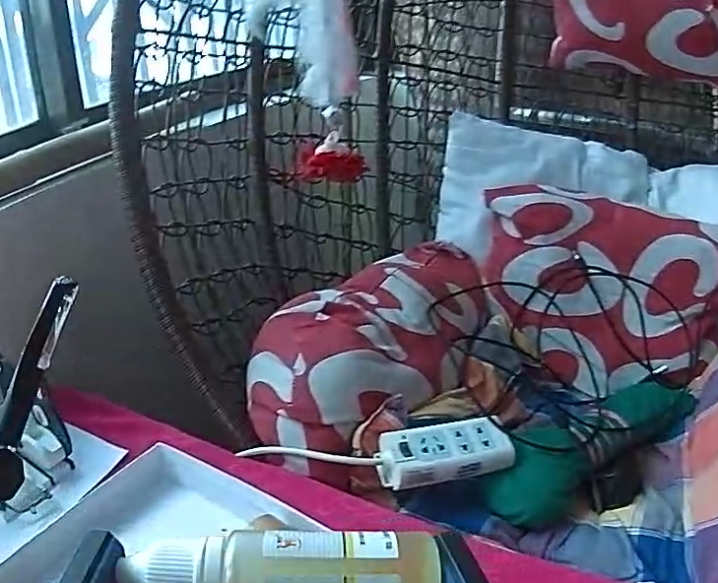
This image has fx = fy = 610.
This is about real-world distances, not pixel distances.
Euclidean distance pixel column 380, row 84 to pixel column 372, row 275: 12.0 inches.
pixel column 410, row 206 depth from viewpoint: 36.1 inches.
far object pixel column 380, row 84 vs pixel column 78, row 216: Pixel column 380, row 84.
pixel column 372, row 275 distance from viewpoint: 29.4 inches.
